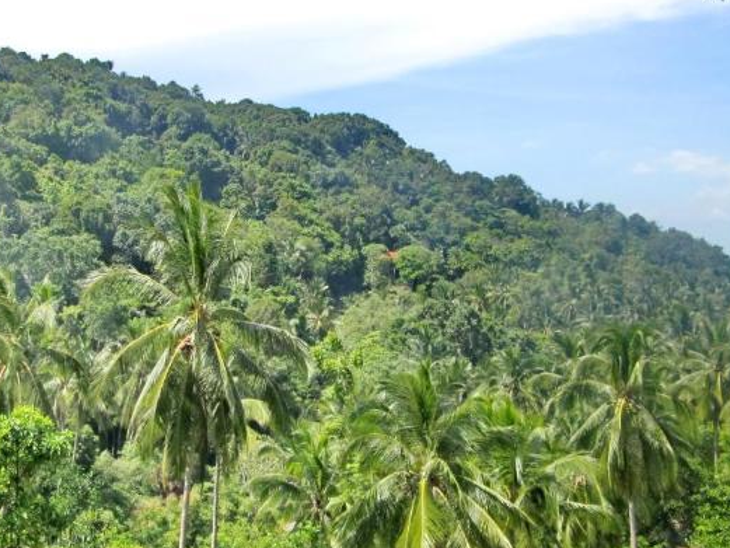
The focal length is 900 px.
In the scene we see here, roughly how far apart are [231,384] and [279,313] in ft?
169

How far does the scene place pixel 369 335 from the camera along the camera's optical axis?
68548mm

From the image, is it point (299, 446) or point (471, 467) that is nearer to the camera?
point (471, 467)

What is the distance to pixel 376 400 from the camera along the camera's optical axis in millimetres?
20247

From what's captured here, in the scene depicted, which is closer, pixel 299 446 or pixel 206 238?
pixel 206 238

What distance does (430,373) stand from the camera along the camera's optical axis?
774 inches

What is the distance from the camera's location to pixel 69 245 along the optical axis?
72619 millimetres

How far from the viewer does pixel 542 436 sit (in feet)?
93.1

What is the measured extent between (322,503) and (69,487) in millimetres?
7533

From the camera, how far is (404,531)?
17.4 metres

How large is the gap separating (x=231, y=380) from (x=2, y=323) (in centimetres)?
1018

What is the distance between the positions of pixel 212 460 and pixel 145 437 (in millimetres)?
22185

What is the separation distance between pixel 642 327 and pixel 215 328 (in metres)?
13.2

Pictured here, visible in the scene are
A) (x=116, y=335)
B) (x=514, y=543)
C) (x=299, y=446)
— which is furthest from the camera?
(x=116, y=335)

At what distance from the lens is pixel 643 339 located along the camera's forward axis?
2573 centimetres

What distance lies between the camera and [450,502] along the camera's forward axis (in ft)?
59.2

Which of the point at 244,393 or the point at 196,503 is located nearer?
the point at 244,393

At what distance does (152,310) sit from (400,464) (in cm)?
4874

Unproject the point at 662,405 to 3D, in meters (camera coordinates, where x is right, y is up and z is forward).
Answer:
(9.57, -4.26, 30.03)

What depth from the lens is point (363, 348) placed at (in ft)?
201

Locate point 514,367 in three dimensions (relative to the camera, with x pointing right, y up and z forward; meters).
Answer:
(8.87, -5.60, 54.62)

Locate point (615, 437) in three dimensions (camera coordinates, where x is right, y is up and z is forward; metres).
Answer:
(6.74, -4.43, 24.97)

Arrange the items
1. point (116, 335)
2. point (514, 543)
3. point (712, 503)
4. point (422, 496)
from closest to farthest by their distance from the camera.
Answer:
1. point (422, 496)
2. point (514, 543)
3. point (712, 503)
4. point (116, 335)
